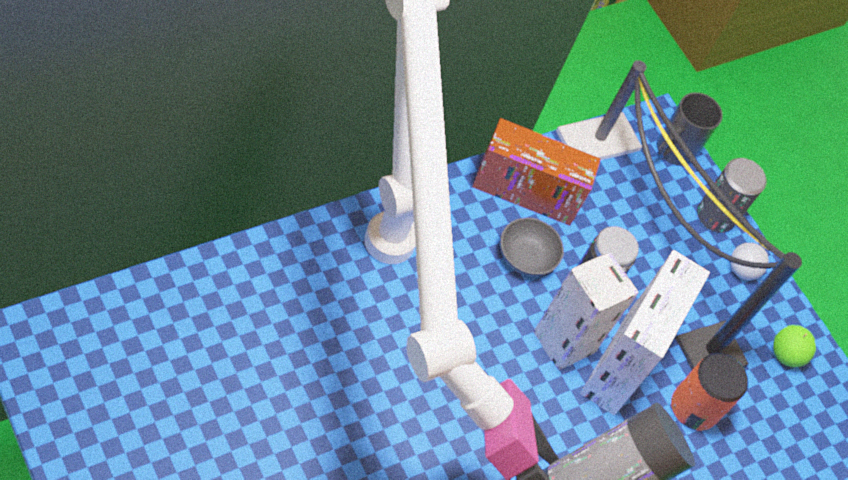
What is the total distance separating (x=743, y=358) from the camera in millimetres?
1935

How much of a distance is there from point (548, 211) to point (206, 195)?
61.8 centimetres

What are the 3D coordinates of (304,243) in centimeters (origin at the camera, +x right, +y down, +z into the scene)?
(-17.3, 0.5, 189.8)

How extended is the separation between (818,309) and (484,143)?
1.09 m

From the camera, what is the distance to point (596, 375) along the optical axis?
181.0cm

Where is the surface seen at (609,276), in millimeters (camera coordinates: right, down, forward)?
(247, 49, 1752)

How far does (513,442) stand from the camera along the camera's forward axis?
1.51 m

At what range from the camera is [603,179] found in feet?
6.79

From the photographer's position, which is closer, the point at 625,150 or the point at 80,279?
the point at 625,150

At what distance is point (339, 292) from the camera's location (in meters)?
1.87

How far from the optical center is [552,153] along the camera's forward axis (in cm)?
194.1

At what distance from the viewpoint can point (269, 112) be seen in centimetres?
212.0

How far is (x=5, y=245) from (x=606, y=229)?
95.2 cm

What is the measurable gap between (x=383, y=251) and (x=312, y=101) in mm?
386

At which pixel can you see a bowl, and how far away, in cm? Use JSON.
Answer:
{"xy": [531, 246], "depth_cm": 197.2}

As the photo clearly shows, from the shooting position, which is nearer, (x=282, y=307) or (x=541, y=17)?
(x=282, y=307)

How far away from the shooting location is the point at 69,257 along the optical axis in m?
2.21

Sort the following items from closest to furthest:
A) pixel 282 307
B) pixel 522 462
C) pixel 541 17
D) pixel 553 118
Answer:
pixel 522 462
pixel 282 307
pixel 541 17
pixel 553 118
